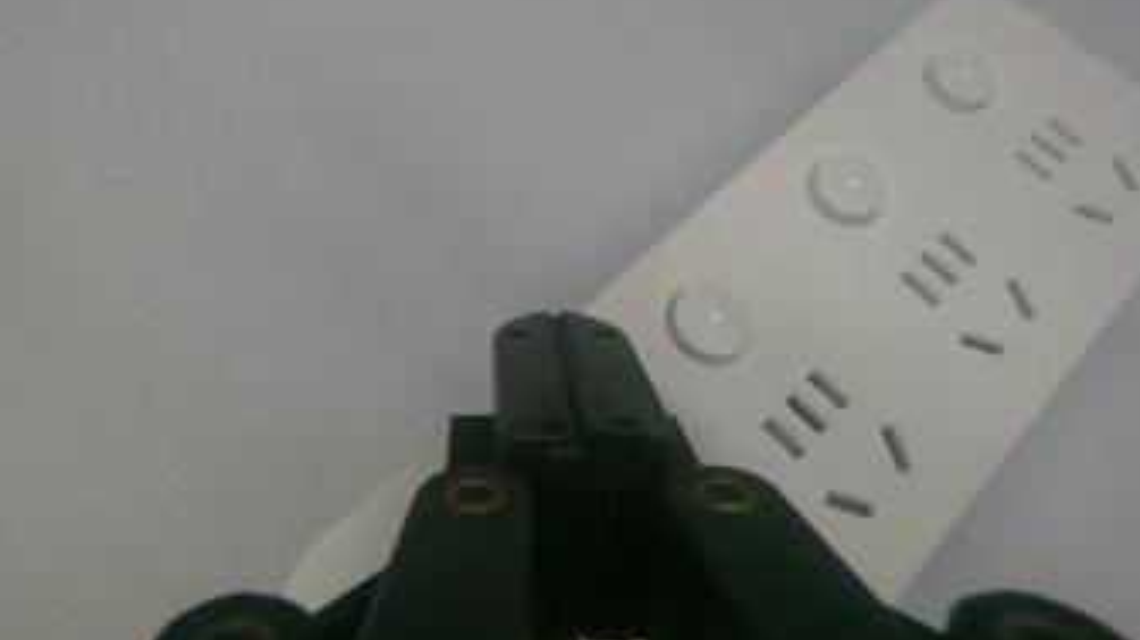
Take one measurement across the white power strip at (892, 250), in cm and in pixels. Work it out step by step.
Real span ~ 6.9 cm
Edges: (767, 154), (1061, 380)
Apparent span = sqrt((1061 - 767)**2 + (380 - 154)**2) = 371 px
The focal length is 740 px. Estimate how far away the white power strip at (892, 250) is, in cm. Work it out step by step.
Depth = focal length * real span / apparent span = 740 * 6.9 / 371 = 13.8 cm
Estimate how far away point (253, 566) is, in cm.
13.9
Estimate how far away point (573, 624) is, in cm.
7.8
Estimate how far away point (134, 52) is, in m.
0.185
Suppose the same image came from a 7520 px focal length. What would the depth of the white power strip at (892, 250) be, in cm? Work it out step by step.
Depth = focal length * real span / apparent span = 7520 * 6.9 / 371 = 139.9 cm
